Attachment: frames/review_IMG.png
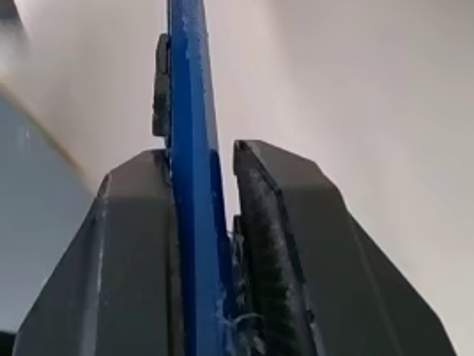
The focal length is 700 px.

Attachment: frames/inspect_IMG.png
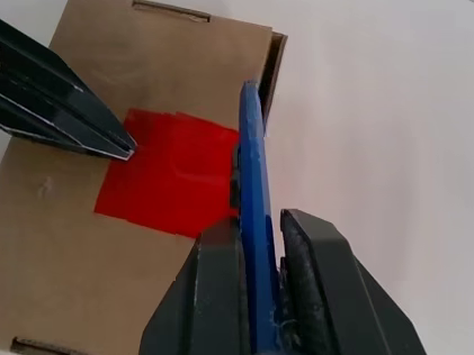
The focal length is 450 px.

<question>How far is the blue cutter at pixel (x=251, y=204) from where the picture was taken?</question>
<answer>9.0 centimeters or so.</answer>
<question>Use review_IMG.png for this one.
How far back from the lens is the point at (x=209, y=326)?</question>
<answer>I'd say 7.0 centimeters.</answer>
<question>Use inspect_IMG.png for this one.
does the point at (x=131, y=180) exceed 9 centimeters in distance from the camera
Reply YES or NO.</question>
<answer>YES</answer>
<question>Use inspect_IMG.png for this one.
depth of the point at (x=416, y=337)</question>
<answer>Depth: 6.2 centimeters.</answer>
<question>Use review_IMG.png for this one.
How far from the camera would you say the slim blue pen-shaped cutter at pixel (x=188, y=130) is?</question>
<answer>The camera is 9.1 centimeters from the slim blue pen-shaped cutter at pixel (x=188, y=130).</answer>
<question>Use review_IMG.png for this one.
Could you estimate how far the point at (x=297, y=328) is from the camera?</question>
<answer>It's 6.7 centimeters away.</answer>
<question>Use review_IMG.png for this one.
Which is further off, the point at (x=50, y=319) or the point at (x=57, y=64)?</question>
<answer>It would be the point at (x=57, y=64).</answer>
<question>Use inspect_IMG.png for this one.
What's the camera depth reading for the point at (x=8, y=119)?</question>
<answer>I'd estimate 14.6 centimeters.</answer>
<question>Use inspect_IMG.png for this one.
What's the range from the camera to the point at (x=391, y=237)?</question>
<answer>Roughly 22.4 centimeters.</answer>
